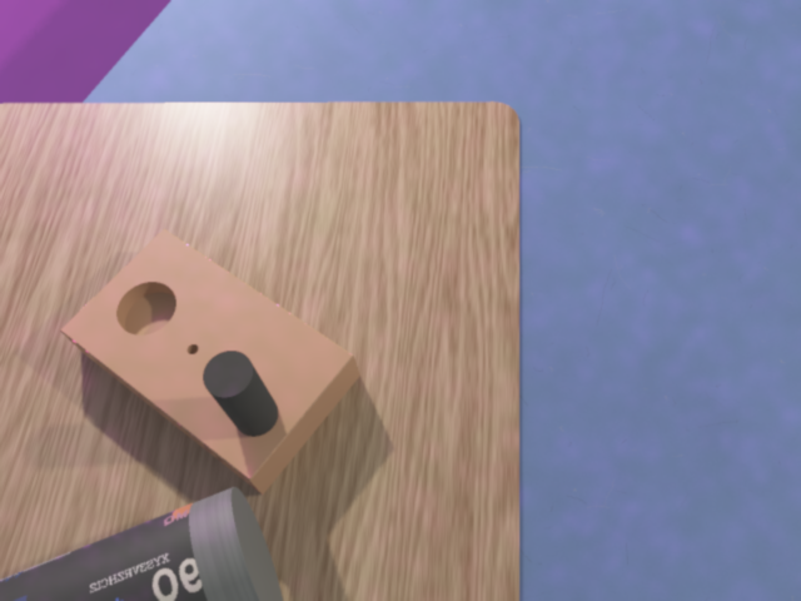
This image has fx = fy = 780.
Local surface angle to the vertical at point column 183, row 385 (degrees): 90 degrees
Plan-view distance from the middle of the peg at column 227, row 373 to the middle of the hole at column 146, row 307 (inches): 3 inches
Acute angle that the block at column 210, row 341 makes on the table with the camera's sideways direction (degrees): 37 degrees
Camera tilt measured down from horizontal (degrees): 61 degrees
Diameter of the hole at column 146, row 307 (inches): 1 inch
